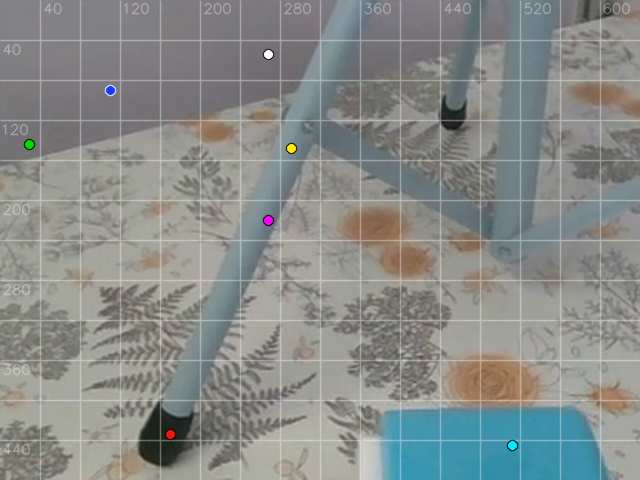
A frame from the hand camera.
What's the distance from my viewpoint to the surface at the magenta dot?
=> It's about 30.9cm away.
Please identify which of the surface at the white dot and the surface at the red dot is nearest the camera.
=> The surface at the red dot is closest.
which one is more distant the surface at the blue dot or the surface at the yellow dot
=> The surface at the blue dot, by depth.
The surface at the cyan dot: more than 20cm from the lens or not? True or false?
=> false
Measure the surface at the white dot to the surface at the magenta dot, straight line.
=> Best guess: 40.8cm.
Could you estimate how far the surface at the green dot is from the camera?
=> 64.6cm from the camera.
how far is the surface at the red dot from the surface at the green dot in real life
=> approx 39.0cm
